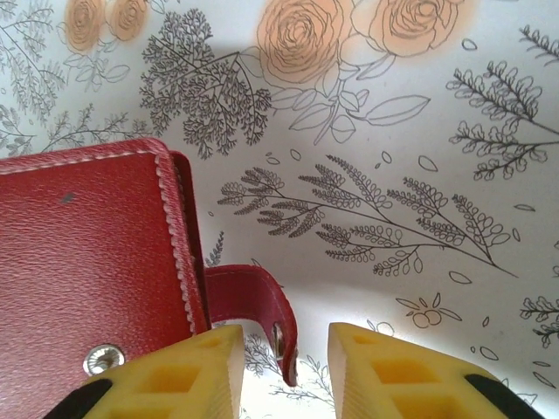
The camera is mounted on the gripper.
Which object, pixel (453, 212) or pixel (300, 338), has more distance to the camera? Answer: I'd go with pixel (300, 338).
Which object, pixel (380, 170) or pixel (178, 186), has more distance to the camera? Answer: I'd go with pixel (380, 170).
Which object, pixel (398, 30) or pixel (221, 245), has more distance to the camera? Answer: I'd go with pixel (221, 245).
Report the depth value at pixel (393, 82). A rough figure will do. Answer: Its depth is about 11 centimetres.
Give the 3D distance separating pixel (453, 212) and pixel (178, 186). A rough figure will do. Answer: It's about 8 centimetres.
Could you work out the distance between pixel (380, 170) and pixel (398, 30)? A rough figure will do. Answer: Somewhere around 5 centimetres.
